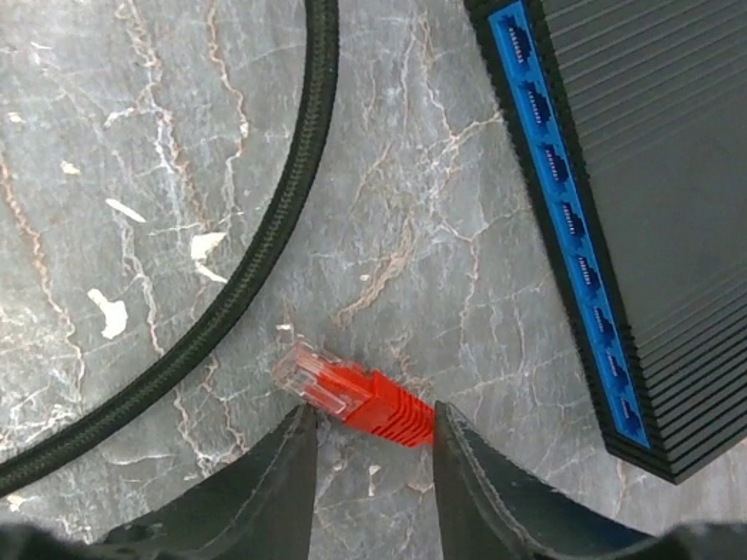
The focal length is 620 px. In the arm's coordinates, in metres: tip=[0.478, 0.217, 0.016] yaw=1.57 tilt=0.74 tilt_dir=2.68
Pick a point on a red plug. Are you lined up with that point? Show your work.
Red plug: pixel (354, 392)
Spot straight below the gripper: (374, 414)
Error right in the image: about -0.005 m
Error up in the image: about 0.006 m
Image right, in the arm's axes = (cos(yaw), sin(yaw)) = (cos(1.57), sin(1.57)) = (0.001, 1.000)
Image up, in the arm's axes = (-sin(yaw), cos(yaw)) = (-1.000, 0.001)
Move = error right * image right + error up * image up = -0.005 * (0.001, 1.000) + 0.006 * (-1.000, 0.001) = (-0.006, -0.005) m
New position = tip + move = (0.478, 0.217) + (-0.006, -0.005) = (0.472, 0.212) m
Distance to move = sqrt((-0.006)^2 + (-0.005)^2) = 0.008 m
Lined up (within 0.02 m)? 0.008 < 0.02, so yes
